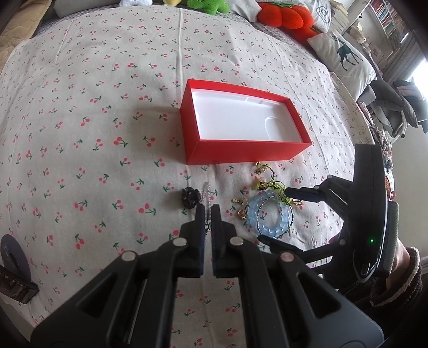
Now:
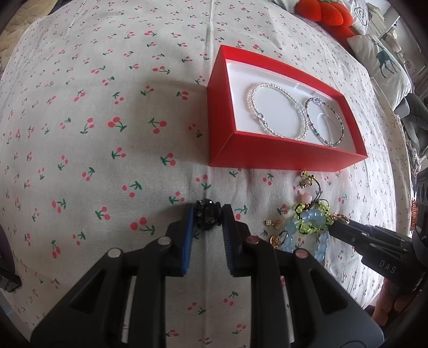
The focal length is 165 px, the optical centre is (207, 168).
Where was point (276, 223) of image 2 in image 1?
[240, 200]
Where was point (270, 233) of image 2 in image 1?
[237, 208]
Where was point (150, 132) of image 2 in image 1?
[145, 146]
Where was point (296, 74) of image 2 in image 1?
[246, 90]
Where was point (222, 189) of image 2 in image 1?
[198, 178]
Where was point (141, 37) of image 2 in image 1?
[125, 69]
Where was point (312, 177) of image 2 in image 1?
[265, 165]
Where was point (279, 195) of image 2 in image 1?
[239, 180]
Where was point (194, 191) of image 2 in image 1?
[180, 181]
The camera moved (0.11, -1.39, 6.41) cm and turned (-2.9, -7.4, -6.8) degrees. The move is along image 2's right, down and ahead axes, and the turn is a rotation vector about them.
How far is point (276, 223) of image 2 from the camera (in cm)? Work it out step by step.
Match in image 1: (240, 200)
Lens distortion: too large to triangulate
Depth by eye ~ 13.8 cm
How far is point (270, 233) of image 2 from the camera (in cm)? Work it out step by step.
Match in image 1: (237, 208)
Lens distortion: too large to triangulate
Depth by eye ~ 13.4 cm
